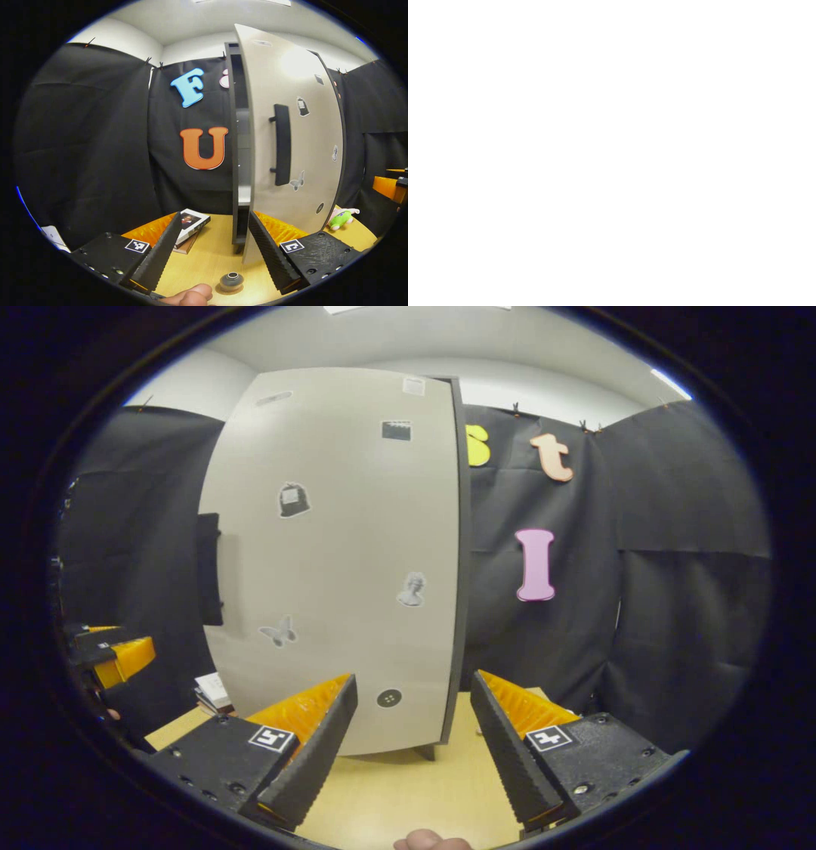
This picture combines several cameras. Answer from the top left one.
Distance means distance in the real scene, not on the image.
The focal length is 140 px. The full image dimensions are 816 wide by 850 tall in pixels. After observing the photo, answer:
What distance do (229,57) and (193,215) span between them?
0.778m

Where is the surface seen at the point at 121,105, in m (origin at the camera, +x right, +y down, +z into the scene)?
(-0.527, -0.330, 0.685)

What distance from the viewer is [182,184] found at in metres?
0.871

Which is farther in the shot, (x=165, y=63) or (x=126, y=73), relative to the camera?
(x=165, y=63)

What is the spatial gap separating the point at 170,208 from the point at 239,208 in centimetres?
71.6

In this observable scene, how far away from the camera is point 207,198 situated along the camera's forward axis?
836 mm

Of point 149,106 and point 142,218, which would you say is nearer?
point 142,218

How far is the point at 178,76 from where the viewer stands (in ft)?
2.872

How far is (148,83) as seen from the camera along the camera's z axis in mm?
836

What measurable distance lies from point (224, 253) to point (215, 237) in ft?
0.452

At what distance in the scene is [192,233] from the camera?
1.618ft

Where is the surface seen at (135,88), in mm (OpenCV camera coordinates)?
(-485, -504, 752)

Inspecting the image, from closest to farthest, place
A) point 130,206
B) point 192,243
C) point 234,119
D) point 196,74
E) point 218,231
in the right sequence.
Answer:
1. point 234,119
2. point 192,243
3. point 218,231
4. point 130,206
5. point 196,74

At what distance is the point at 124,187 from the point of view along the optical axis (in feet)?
2.339

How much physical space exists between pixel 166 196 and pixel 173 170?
0.769ft

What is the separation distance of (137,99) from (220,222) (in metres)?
1.040

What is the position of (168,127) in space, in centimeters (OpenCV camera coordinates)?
(-24.8, -19.7, 89.2)

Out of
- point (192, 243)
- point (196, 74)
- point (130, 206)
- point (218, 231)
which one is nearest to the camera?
point (192, 243)

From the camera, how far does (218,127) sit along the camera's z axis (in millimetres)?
815

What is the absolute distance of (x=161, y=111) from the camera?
0.898 m

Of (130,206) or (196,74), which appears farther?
(196,74)

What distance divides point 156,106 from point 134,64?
0.434m

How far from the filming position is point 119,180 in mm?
691
